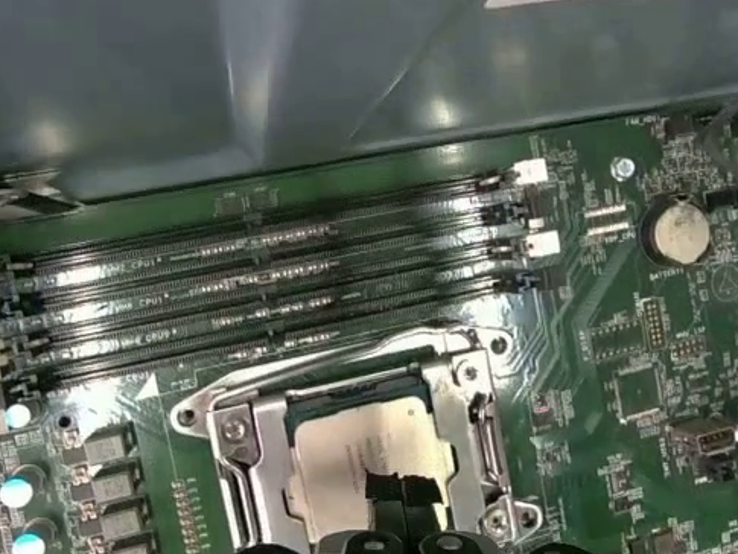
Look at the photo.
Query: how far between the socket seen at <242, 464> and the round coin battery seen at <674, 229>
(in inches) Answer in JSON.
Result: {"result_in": 6.0}
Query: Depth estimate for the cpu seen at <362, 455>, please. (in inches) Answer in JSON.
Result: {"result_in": 6.8}
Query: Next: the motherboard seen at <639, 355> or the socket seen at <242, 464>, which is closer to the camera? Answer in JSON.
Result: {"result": "socket"}
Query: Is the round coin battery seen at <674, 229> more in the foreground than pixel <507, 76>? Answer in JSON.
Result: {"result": false}
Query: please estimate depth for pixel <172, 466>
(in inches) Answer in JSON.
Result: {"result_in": 6.7}
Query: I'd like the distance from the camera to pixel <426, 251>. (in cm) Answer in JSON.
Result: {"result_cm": 18.1}
